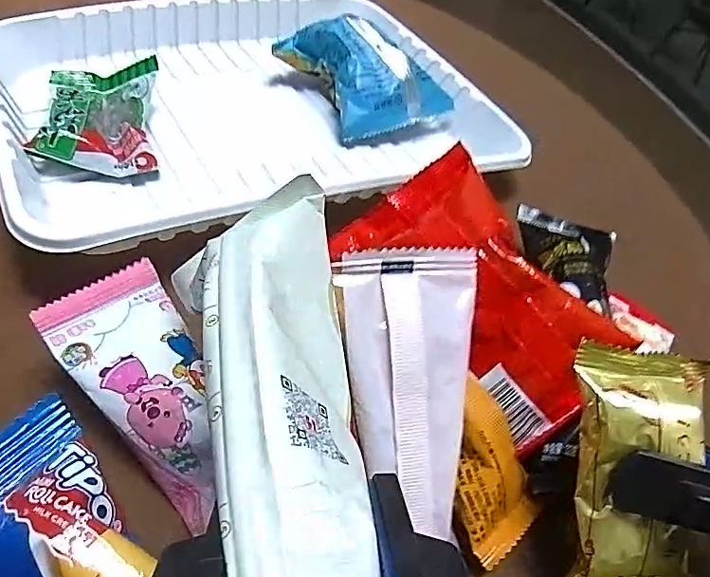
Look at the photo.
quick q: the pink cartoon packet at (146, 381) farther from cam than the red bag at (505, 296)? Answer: nope
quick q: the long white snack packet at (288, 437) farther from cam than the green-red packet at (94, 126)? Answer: nope
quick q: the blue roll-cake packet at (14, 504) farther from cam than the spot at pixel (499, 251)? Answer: nope
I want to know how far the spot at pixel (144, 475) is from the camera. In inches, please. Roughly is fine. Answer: Estimated at 6 in.
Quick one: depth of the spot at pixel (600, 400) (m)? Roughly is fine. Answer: 0.16 m.
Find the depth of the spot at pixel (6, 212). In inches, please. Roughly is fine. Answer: The camera is 7 in from the spot at pixel (6, 212).
